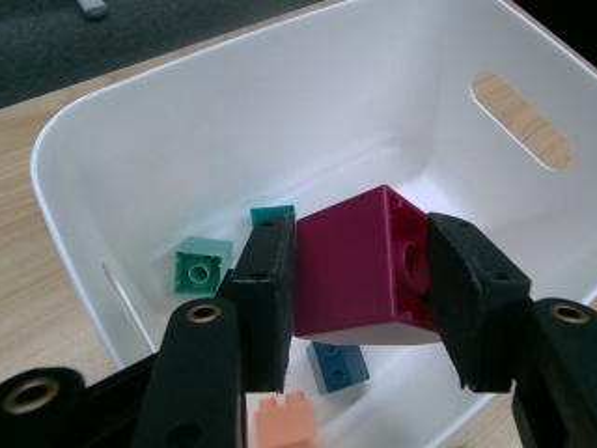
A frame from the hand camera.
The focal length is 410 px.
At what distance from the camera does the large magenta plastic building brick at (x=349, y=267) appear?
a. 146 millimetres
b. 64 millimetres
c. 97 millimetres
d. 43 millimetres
c.
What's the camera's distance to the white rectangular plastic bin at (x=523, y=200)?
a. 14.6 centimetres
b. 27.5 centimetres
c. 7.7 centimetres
b.
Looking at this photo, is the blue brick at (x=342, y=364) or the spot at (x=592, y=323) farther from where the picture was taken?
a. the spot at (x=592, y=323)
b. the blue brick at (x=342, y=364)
b.
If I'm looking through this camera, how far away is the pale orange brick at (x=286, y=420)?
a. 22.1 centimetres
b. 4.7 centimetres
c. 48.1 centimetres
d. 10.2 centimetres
a.
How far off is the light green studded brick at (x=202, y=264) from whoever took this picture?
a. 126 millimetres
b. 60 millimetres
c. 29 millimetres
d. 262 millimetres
d.
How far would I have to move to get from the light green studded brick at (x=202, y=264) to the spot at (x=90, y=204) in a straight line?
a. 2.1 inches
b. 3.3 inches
b.
